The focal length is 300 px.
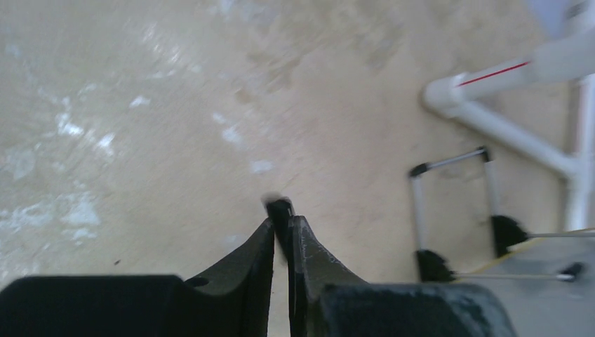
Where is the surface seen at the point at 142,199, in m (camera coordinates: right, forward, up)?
(-0.120, 0.226, -0.021)

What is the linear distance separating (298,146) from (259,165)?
42 millimetres

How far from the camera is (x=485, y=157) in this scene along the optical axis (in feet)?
1.35

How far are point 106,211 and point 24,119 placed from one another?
78 millimetres

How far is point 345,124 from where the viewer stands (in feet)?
1.02

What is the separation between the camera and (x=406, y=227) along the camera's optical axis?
348 millimetres

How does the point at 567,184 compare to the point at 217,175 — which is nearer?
the point at 217,175

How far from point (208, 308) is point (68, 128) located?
226 millimetres

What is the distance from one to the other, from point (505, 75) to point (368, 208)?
0.584 ft

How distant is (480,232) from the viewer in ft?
1.35

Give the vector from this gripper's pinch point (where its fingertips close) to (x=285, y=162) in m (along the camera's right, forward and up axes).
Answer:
(-0.008, 0.131, 0.032)

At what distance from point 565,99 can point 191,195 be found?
0.64 m

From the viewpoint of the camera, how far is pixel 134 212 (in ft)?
0.73

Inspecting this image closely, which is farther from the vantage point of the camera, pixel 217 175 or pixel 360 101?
pixel 360 101

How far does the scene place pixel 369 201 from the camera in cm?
32.4

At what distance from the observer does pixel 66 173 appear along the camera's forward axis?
0.20 m

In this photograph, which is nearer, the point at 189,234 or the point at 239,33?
the point at 189,234

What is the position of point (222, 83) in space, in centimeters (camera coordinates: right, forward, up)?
(-6.8, 25.4, 7.4)

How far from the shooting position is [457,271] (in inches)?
15.27

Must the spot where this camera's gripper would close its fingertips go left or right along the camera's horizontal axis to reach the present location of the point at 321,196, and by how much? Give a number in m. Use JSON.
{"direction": "right", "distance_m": 0.027}

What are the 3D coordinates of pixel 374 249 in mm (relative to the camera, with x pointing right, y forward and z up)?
(78, 326, -85)

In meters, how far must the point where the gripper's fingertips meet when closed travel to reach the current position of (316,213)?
0.15

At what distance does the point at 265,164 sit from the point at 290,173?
0.03 m

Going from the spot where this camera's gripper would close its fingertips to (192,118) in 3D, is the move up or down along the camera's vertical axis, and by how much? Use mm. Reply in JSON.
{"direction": "up", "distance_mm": 67}

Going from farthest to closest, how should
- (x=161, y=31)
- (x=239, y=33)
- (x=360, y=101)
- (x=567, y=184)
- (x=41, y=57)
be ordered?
(x=567, y=184) > (x=360, y=101) > (x=239, y=33) > (x=161, y=31) > (x=41, y=57)

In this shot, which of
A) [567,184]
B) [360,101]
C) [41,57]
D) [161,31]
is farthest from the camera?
[567,184]

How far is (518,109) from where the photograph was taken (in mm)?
459
